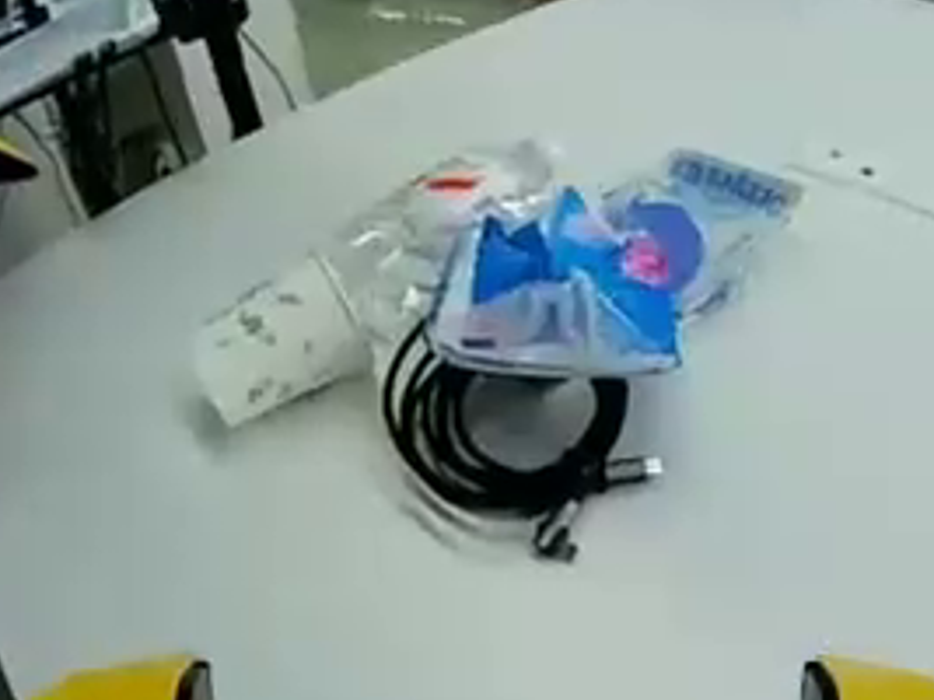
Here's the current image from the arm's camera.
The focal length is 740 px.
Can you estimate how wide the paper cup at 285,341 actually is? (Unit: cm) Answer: 5.4
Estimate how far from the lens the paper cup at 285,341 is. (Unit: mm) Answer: 334
